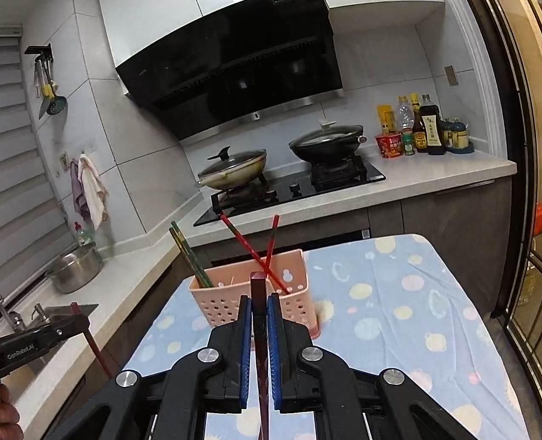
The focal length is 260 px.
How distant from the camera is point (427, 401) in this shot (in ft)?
0.157

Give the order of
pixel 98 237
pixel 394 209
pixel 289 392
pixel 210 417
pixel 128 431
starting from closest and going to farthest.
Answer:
pixel 128 431 → pixel 289 392 → pixel 210 417 → pixel 394 209 → pixel 98 237

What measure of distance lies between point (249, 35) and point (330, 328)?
0.997m

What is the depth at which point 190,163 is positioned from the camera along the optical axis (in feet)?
4.740

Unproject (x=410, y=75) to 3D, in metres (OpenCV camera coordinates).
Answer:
(0.729, -0.768, 1.089)

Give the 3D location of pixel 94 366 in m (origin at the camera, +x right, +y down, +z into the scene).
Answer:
(-0.417, 0.339, 0.446)

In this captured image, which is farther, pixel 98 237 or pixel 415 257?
pixel 98 237

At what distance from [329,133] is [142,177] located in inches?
30.97

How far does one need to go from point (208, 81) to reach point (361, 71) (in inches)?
29.71

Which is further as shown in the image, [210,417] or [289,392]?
[210,417]

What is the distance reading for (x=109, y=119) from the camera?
854 millimetres

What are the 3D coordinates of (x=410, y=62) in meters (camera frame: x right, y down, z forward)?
(0.737, -0.841, 1.059)

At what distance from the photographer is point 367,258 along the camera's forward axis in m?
0.574

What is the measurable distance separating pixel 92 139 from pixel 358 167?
1.073 m

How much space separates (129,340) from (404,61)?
1664 millimetres

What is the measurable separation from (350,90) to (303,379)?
4.522 feet

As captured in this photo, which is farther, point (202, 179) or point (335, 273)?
point (202, 179)

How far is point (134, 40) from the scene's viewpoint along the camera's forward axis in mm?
833

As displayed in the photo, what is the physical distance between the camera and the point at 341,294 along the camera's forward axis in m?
0.495

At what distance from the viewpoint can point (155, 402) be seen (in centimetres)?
5.6

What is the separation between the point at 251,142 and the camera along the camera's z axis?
1355 millimetres

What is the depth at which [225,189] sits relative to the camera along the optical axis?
1.136 meters

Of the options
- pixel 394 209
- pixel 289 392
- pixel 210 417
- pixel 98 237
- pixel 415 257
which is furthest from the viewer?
pixel 98 237
